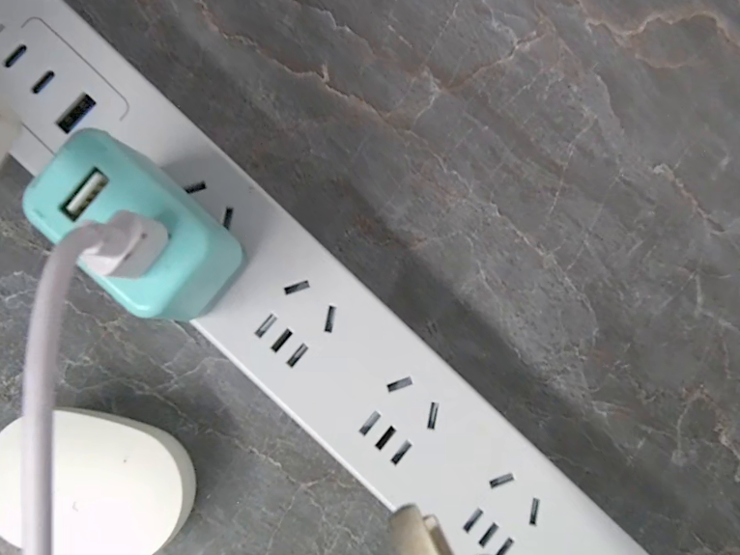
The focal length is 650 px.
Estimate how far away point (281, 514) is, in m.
0.218
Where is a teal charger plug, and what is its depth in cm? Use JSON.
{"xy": [100, 178], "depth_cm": 16.0}
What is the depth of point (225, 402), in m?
0.211
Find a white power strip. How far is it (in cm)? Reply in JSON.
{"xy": [300, 326], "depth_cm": 19.8}
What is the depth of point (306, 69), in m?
0.216
